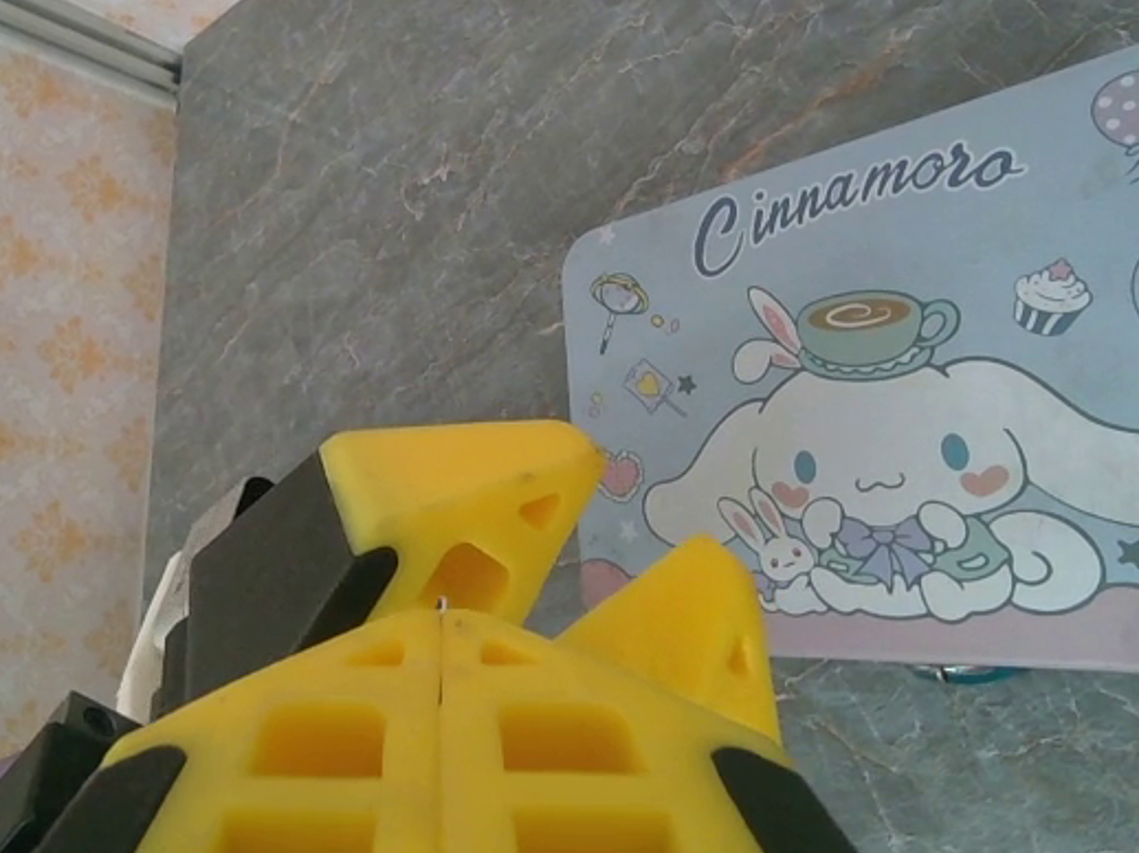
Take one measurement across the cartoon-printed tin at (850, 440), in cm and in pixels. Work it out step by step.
Actual span ~ 12.9 cm
Endpoints: (850, 143), (850, 658)
Apparent span = 658 - 143 = 515 px
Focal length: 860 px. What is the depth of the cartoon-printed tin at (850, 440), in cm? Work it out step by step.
Depth = focal length * actual span / apparent span = 860 * 12.9 / 515 = 21.5 cm
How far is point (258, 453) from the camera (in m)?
0.523
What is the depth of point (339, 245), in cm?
50.3
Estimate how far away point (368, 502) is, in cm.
10.6
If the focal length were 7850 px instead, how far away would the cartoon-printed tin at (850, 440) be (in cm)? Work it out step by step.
Depth = focal length * actual span / apparent span = 7850 * 12.9 / 515 = 196.6 cm
